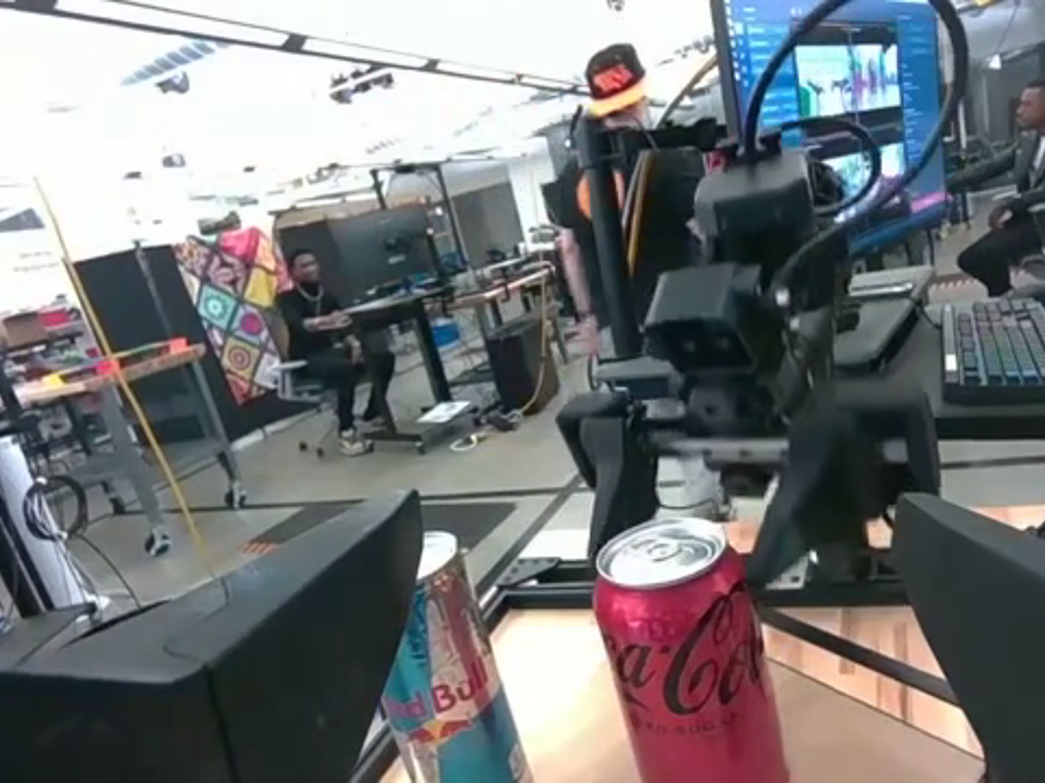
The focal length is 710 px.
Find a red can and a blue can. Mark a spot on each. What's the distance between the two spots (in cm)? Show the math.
Red can: at (673, 607), depth ~ 25.7 cm
Blue can: at (447, 707), depth ~ 29.8 cm
Difference in the image plane ~ 10.7 cm
Depth difference = 29.8 - 25.7 = 4.1 cm
Distance = sqrt(difference in the image plane**2 + depth difference**2) = sqrt(10.7**2 + 4.1**2) = 11.5 cm
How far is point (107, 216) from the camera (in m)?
4.566
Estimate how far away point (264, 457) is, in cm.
492.7
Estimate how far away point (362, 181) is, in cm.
527.0
